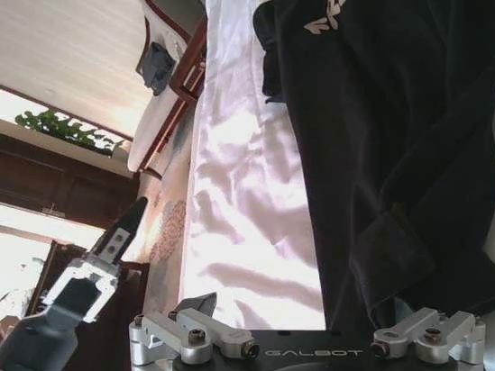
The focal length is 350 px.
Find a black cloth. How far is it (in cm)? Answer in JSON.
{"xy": [385, 83], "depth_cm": 33.6}
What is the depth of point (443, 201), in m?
0.236
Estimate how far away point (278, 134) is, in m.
0.488
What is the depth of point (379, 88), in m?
0.340
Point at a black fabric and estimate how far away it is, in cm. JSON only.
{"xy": [157, 62], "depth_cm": 317.1}
